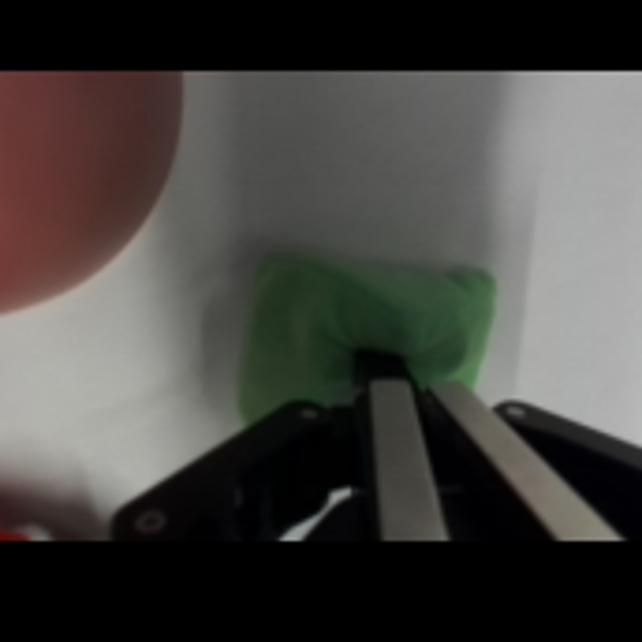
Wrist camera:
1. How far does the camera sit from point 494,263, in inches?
7.3 in or so.
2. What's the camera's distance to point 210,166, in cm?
Estimated at 15.8 cm.
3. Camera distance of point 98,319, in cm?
Looks like 16.7 cm.
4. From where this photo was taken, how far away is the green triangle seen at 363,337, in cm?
Roughly 15.0 cm.
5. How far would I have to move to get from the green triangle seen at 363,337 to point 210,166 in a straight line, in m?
Roughly 0.082 m in a straight line.
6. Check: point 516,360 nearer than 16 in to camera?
yes
